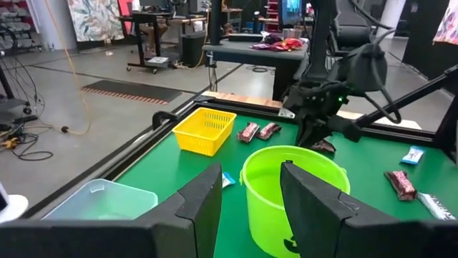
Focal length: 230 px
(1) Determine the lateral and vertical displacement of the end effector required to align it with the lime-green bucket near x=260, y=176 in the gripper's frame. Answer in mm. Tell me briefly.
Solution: Shift 38 millimeters to the right and 148 millimeters down.
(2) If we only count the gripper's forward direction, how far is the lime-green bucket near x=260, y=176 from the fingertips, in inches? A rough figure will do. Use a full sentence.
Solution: To be level with the lime-green bucket near x=260, y=176, the gripper must still advance 10 inches.
